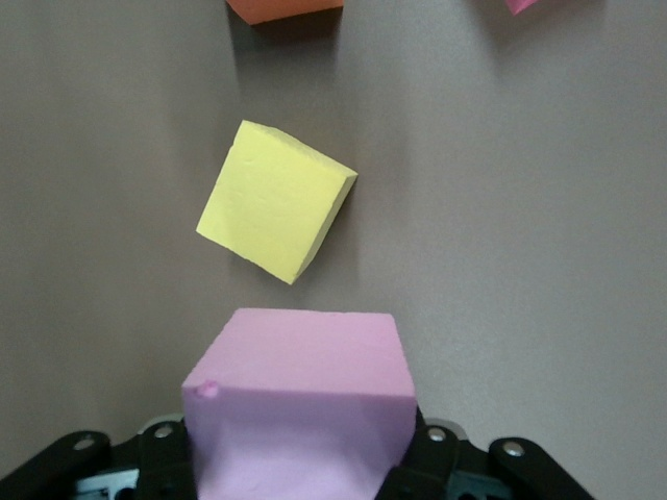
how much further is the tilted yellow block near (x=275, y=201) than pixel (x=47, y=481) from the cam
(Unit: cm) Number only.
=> 11.3
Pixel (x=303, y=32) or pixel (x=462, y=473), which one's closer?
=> pixel (x=462, y=473)
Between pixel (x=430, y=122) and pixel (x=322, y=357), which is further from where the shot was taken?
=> pixel (x=430, y=122)
